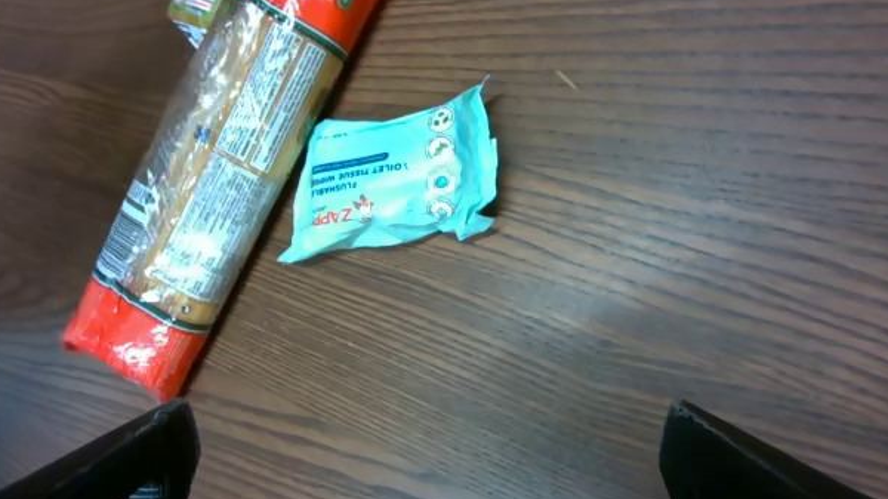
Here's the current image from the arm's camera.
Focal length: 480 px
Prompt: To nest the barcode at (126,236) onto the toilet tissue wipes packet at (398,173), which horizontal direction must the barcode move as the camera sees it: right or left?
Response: right

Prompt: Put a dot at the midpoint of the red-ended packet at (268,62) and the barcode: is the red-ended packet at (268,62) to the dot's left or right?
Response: right

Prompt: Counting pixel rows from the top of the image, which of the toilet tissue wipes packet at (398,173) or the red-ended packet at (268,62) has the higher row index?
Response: the toilet tissue wipes packet

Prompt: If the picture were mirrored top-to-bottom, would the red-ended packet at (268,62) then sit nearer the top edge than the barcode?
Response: no

